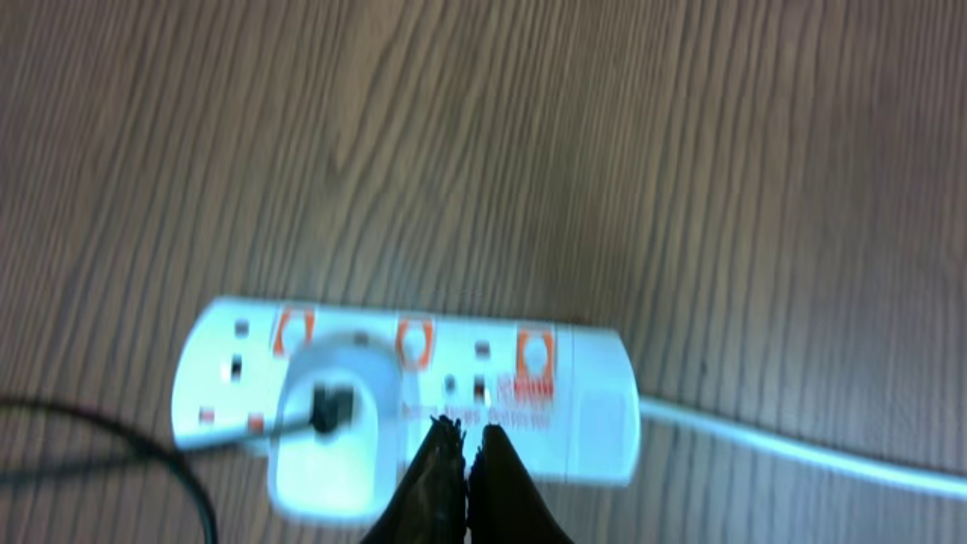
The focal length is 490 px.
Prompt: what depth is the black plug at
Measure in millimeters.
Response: 189 mm

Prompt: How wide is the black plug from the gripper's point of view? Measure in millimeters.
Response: 16 mm

